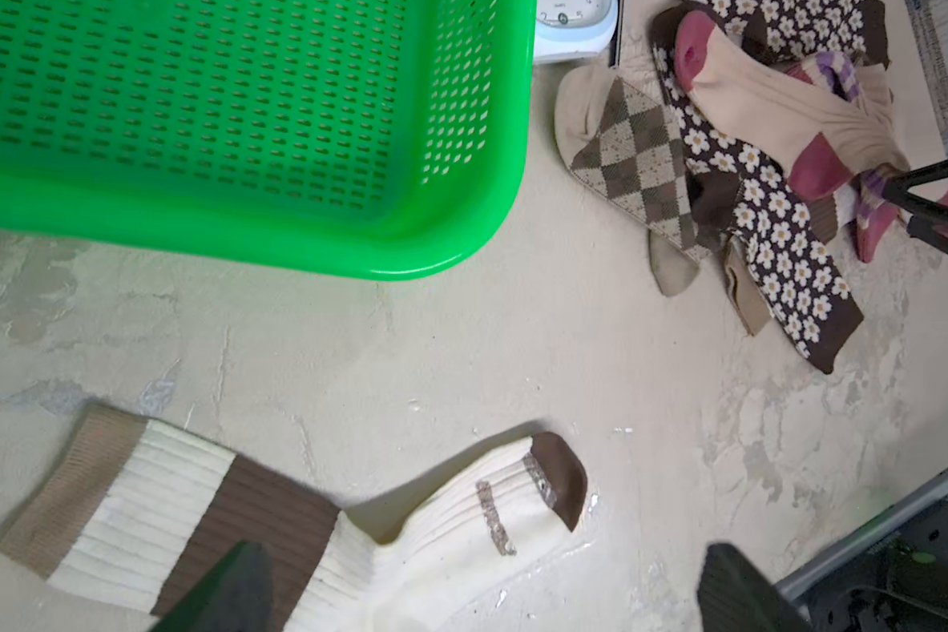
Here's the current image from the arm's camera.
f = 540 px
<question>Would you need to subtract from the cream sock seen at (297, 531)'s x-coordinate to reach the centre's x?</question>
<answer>no</answer>
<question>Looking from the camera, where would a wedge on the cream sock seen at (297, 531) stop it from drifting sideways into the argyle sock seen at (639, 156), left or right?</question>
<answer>right</answer>
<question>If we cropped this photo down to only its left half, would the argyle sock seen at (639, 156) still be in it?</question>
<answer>no</answer>
